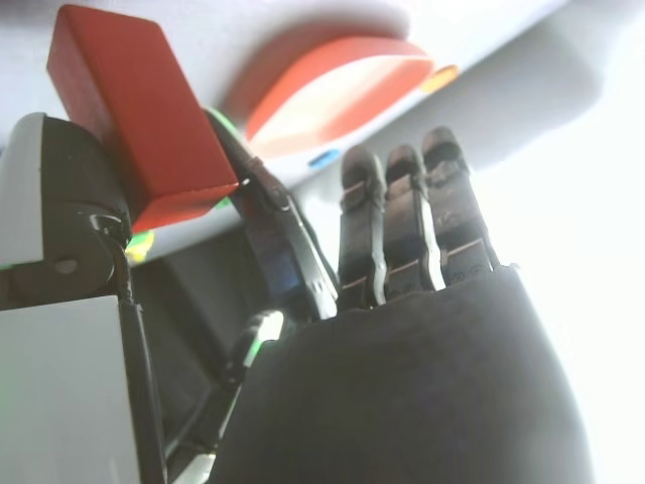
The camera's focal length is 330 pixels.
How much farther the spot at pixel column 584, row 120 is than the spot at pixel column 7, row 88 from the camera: 236 mm.
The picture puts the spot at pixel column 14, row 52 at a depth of 112 mm.
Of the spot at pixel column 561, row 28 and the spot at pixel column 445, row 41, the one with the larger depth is the spot at pixel column 561, row 28.
